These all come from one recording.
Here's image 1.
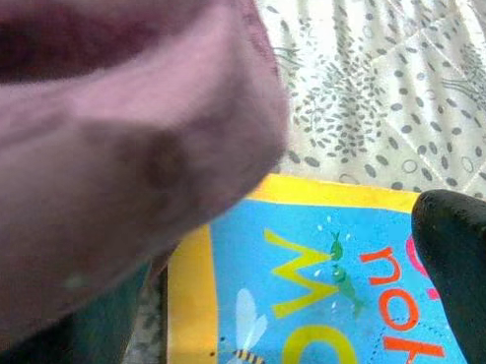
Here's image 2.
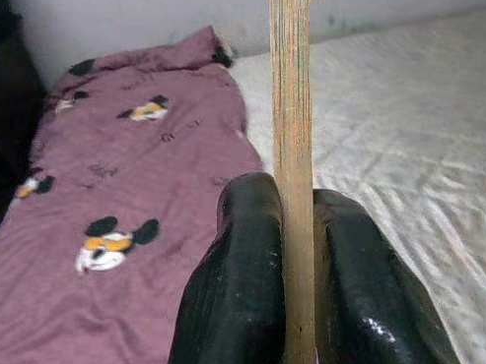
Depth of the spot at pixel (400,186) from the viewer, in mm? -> about 657 millimeters
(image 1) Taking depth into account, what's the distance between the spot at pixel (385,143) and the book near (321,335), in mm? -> about 113 millimeters
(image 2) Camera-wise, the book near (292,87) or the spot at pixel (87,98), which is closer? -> the book near (292,87)
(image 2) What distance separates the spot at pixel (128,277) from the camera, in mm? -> about 576 millimeters
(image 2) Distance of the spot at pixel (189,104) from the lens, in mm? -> about 1012 millimeters
